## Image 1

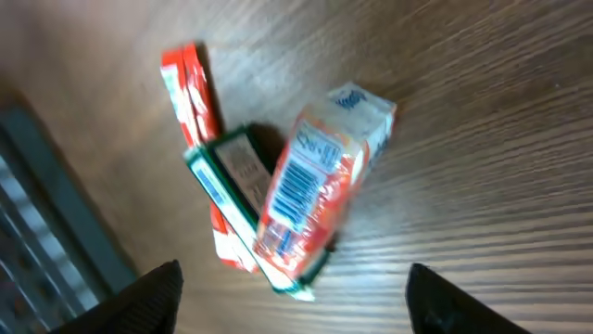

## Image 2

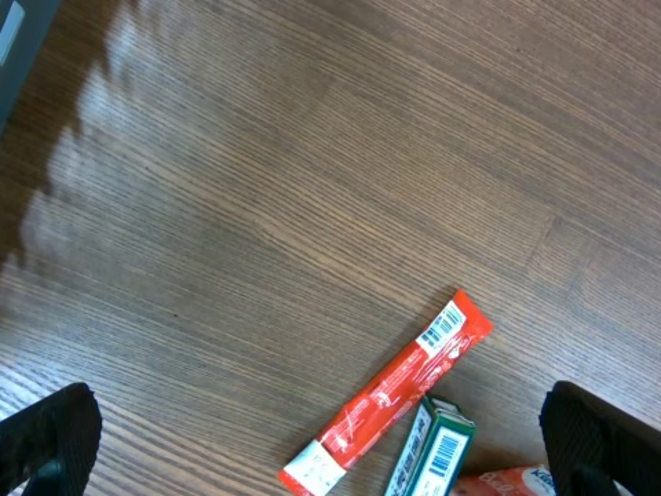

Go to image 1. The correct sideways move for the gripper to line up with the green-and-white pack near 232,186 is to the left.
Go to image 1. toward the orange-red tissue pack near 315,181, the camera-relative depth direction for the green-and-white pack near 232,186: closer
